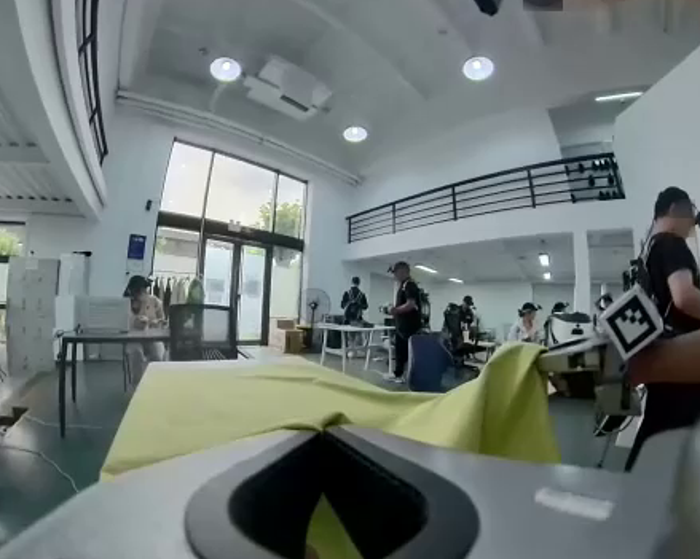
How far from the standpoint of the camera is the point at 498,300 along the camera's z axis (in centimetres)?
719.6

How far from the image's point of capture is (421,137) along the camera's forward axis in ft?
17.577

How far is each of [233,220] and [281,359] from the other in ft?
14.888

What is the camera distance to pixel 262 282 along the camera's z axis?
200.56 inches

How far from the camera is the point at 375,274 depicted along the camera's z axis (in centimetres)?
740.8

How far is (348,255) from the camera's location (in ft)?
20.951

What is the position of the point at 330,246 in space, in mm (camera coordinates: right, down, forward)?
(-487, -880, 6259)

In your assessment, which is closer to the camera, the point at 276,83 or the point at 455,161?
the point at 276,83

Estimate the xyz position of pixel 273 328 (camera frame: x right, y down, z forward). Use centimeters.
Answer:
(-163.7, 105.7, 490.4)

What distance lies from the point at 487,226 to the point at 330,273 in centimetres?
369.8

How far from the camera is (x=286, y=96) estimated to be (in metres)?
3.539

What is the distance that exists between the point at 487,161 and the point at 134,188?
645.5cm

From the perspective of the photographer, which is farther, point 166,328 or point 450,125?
point 450,125

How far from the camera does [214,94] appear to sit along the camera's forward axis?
3.574 metres

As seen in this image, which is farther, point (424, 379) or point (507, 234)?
point (507, 234)

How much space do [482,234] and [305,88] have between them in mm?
4097

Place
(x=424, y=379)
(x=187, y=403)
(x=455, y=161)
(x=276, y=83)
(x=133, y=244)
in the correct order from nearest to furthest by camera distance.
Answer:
1. (x=187, y=403)
2. (x=424, y=379)
3. (x=133, y=244)
4. (x=276, y=83)
5. (x=455, y=161)

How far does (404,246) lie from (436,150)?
2313mm

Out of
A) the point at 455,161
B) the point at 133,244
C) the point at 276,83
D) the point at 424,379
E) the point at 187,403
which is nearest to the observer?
the point at 187,403

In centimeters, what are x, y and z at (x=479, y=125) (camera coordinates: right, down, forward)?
(272.7, -321.8, 441.1)

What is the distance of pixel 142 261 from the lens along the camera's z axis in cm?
322.1

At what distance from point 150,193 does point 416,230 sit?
17.172 ft

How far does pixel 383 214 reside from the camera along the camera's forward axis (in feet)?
19.568
